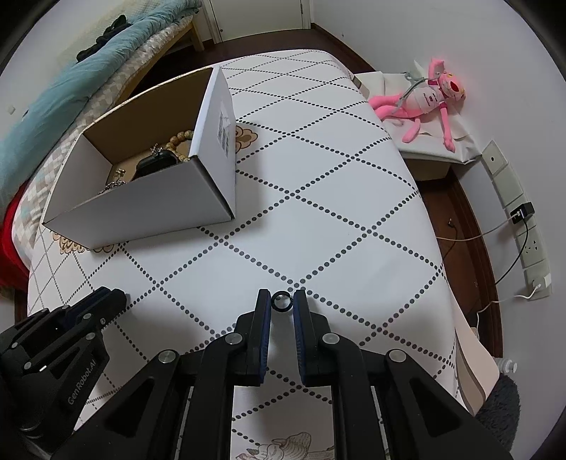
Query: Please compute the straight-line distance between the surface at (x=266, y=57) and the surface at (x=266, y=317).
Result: 38.1 cm
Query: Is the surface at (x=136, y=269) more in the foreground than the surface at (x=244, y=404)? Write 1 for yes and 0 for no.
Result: 0
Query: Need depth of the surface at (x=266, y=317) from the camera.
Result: 9.2 cm
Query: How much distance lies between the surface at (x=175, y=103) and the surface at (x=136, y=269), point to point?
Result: 16.0 cm
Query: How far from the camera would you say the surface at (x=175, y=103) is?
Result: 16.3 cm
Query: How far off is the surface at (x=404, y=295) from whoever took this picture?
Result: 12.8 cm
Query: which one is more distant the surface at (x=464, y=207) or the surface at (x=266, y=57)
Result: The surface at (x=464, y=207)
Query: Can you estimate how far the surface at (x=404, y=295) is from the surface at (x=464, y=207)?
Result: 69.1 cm
